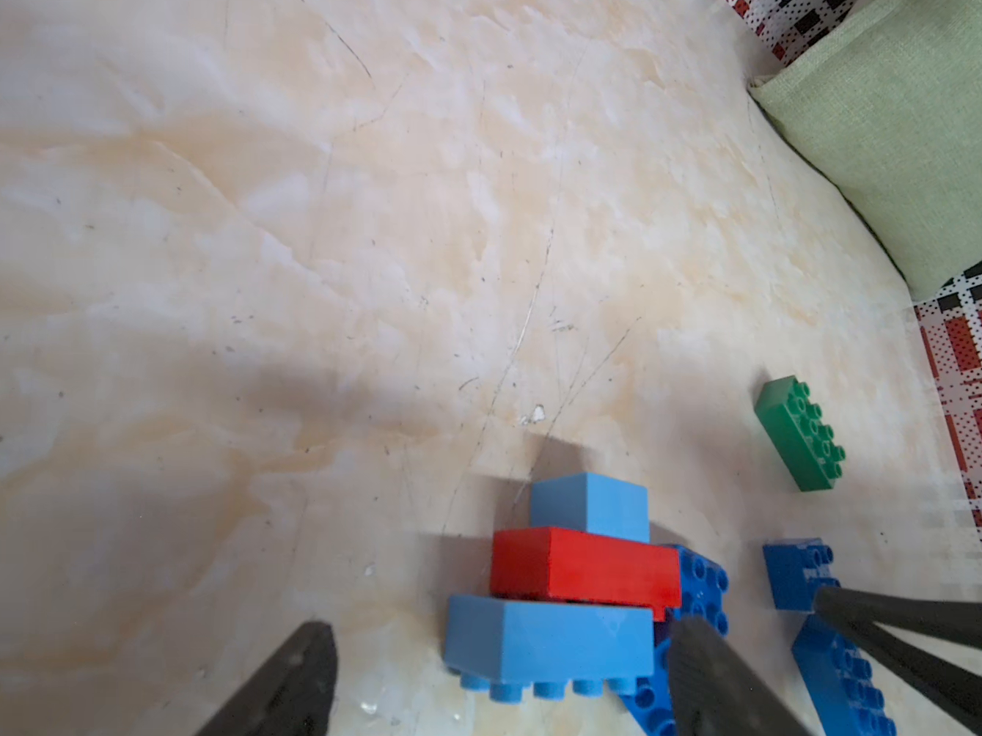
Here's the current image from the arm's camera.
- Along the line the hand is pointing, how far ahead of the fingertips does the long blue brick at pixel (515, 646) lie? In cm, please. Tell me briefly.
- Approximately 2.7 cm.
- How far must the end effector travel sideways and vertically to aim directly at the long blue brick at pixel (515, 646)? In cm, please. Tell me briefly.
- 0.4 cm to the right and 3.9 cm down, roughly.
